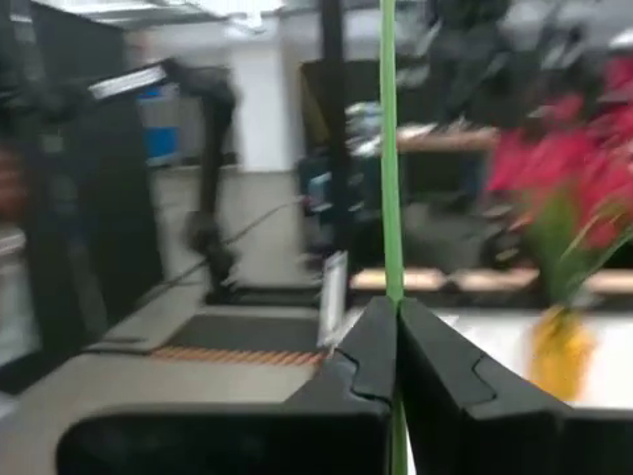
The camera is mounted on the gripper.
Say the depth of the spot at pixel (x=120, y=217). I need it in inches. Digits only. 106.9
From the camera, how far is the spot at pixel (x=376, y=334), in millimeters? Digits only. 80
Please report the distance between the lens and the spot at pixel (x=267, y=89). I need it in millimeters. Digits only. 5301
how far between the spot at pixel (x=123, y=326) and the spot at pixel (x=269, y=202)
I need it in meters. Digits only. 2.749
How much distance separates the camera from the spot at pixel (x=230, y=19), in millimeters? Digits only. 5072
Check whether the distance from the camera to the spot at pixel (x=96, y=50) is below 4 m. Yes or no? Yes
